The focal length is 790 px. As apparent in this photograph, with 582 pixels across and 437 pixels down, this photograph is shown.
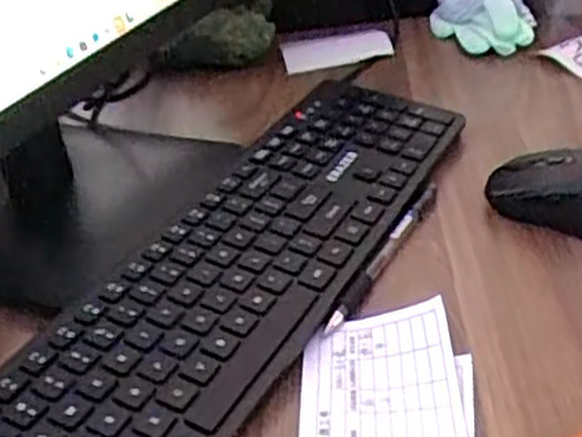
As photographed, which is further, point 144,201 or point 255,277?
point 144,201

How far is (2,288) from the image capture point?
49.3cm

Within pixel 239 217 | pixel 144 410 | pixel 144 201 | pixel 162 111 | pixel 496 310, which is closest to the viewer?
pixel 144 410

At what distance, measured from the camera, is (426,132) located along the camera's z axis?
22.99 inches

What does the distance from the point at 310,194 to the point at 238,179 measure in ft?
0.171

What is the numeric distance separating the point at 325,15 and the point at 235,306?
17.43 inches

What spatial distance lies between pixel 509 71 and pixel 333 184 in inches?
9.52

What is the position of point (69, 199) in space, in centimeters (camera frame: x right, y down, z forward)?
(-15.5, -1.3, 55.6)

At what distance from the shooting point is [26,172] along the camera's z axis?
1.716ft

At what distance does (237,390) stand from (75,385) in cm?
7.9

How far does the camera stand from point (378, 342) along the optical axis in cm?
42.5

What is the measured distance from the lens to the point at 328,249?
474 millimetres

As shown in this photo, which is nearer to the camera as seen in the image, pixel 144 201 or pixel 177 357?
pixel 177 357

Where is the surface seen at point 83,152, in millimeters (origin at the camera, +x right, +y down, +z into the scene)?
(-155, -49, 594)

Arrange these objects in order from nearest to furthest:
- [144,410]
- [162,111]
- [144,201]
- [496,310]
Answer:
[144,410] → [496,310] → [144,201] → [162,111]

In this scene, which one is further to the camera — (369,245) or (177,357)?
(369,245)

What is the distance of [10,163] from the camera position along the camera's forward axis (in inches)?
19.97

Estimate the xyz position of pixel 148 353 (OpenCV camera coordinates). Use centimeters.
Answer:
(-7.3, 6.9, 40.6)

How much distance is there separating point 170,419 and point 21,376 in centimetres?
8.0

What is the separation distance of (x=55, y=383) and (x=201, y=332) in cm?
7.6

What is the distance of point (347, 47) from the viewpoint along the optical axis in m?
0.765

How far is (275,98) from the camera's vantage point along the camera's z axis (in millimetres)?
733

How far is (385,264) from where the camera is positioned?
0.480m
